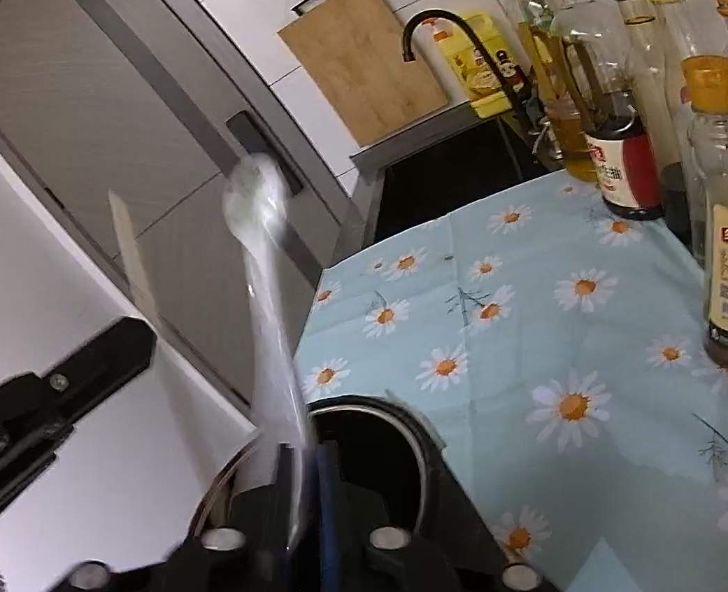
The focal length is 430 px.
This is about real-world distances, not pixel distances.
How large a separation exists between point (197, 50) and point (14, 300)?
986mm

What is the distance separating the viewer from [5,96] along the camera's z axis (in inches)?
38.25

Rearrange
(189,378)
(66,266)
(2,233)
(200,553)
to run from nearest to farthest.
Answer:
(200,553) → (2,233) → (66,266) → (189,378)

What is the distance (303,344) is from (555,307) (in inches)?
12.56

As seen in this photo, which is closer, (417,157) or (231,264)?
(417,157)

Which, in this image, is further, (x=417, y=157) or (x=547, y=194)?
(x=417, y=157)

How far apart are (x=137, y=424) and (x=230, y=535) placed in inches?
61.80

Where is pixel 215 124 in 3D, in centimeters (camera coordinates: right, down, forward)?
(-38.7, -48.3, 106.6)

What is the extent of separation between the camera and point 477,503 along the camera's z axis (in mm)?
262

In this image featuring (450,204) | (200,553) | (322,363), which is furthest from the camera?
(450,204)

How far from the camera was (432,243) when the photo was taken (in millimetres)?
580

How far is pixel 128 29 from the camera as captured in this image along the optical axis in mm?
886

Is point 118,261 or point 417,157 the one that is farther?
point 118,261

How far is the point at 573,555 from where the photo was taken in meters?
0.197

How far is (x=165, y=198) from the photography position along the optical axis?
1220mm

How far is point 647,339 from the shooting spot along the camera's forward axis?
0.283m

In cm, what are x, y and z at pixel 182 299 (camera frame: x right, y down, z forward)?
(-64.8, 0.4, 145.2)

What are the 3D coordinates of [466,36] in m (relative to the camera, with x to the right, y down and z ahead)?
(0.242, -0.575, 0.806)

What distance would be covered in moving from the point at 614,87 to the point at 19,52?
1.556 meters

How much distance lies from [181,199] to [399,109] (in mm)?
705

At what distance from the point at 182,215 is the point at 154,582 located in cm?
134.5

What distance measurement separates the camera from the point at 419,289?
51.0 centimetres

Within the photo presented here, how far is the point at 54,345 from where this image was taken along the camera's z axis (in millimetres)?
1171
